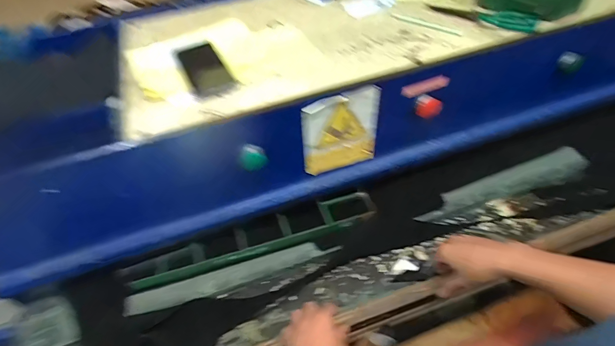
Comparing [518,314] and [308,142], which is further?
[518,314]

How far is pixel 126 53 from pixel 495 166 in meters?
0.807

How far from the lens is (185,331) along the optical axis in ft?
2.124

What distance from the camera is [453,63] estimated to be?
0.652m

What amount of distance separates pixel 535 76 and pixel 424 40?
0.286 metres

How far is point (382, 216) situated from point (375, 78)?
0.274m

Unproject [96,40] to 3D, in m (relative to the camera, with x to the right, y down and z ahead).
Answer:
(-0.442, -0.277, 0.758)

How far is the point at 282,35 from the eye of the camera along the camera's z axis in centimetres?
73.8

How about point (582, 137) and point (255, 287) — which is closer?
point (255, 287)

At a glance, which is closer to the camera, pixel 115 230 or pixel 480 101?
pixel 115 230

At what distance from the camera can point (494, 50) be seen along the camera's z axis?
67.1 cm

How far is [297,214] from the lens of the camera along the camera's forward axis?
2.394ft

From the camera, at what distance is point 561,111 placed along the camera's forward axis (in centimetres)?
84.1

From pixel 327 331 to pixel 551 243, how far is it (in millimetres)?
486

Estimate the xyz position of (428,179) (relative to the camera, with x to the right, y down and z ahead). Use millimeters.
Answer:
(257, 14, 770)

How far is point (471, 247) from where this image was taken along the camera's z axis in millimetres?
582

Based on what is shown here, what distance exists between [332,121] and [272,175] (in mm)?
149

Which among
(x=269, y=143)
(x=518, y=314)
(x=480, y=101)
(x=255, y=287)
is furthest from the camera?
(x=518, y=314)

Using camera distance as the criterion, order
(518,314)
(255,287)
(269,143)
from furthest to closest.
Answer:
(518,314)
(255,287)
(269,143)

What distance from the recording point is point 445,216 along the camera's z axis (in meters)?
0.754

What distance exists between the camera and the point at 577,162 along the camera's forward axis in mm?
822

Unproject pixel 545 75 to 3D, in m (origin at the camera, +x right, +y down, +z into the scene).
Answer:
(0.515, -0.210, 0.782)

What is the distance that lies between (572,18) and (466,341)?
3.966 ft
